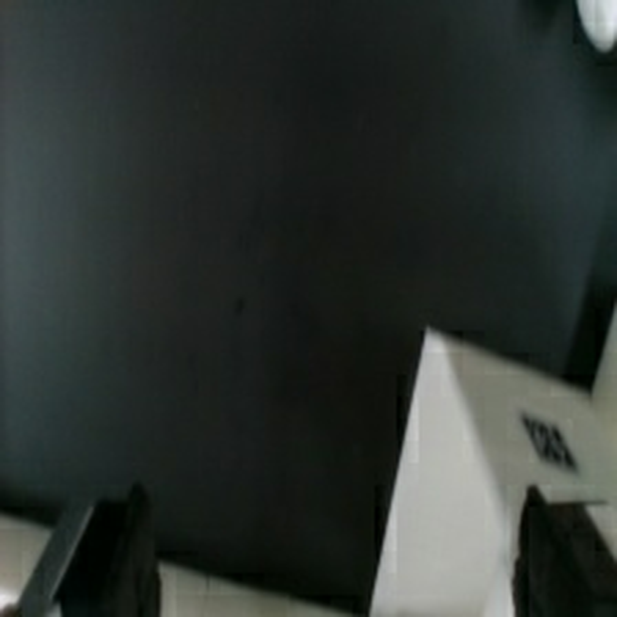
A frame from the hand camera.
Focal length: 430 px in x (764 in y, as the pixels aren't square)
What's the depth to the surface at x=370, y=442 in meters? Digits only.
0.250
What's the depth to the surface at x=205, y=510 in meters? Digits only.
0.257
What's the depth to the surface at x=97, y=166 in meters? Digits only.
0.212
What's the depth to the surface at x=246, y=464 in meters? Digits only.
0.251
